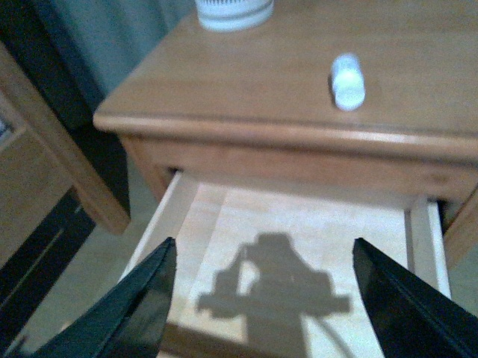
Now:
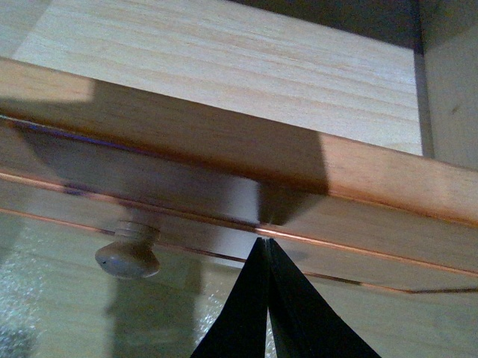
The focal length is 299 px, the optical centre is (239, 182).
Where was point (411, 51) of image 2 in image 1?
[403, 212]
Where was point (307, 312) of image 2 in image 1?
on the gripper
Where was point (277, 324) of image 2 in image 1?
on the gripper
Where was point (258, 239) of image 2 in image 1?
on the gripper
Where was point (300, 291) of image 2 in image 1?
on the gripper
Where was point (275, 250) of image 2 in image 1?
on the gripper
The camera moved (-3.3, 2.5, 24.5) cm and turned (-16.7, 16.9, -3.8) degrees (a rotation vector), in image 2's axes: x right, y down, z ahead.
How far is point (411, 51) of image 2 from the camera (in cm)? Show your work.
In image 1: (403, 212)
Lens distortion: small
With the camera's turn undone = (403, 212) rotated by (16.7, -16.9, 3.8) degrees = (303, 132)
Shift in x = 303 - 411 = -108 px
Pixels from centre = 303 - 239 = 64 px
Depth = (focal length × move right - pixels from centre × move ahead) / shift = (299 × (-3.3) - 64 × 24.5) / (-108) = (-986.7 - 1568) / (-108) = -2554.7 / (-108) = 23.7 cm
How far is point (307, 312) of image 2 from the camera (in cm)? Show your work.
In image 1: it moves with the camera, so can't triangulate
Estimated depth ≈ 6.7 cm
